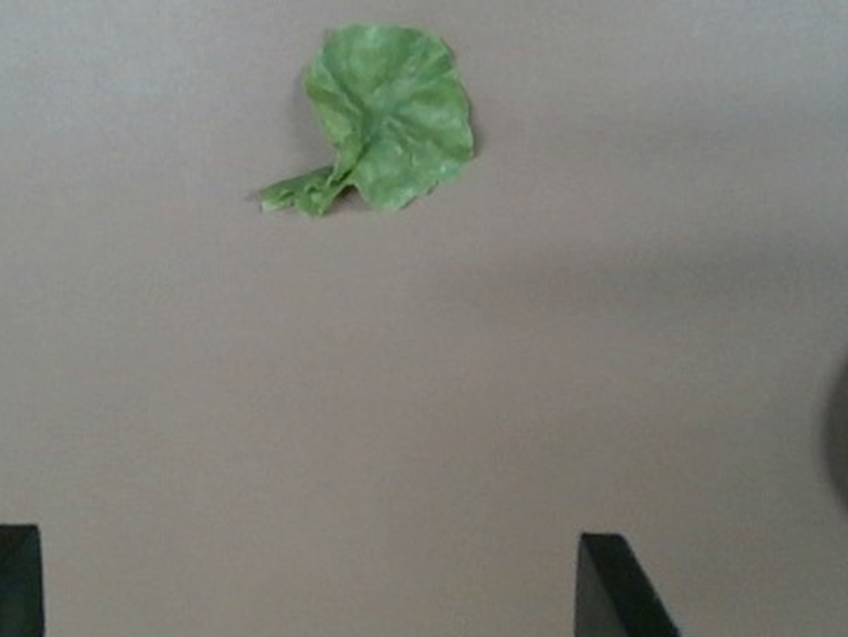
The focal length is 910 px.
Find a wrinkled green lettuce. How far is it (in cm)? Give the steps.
Location: (385, 85)
Edge pixels: (367, 26), (367, 200)
Size in pixels = 200 - 26 = 174 px
Physical size: about 10.4 cm
Distance = focal length * physical size / size in pixels = 910 * 10.4 / 174 = 54.4 cm
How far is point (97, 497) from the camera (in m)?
0.605
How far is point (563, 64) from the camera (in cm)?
54.9
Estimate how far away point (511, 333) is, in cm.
58.1
